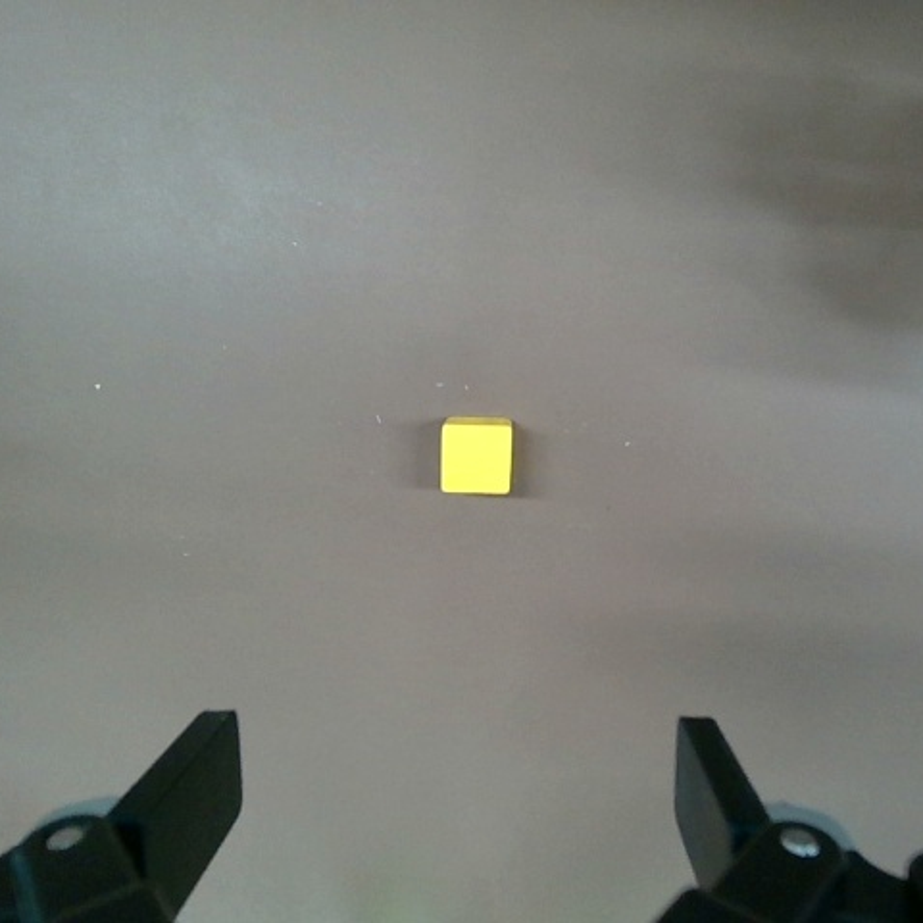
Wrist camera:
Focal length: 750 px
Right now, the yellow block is 37.3 cm from the gripper tips.
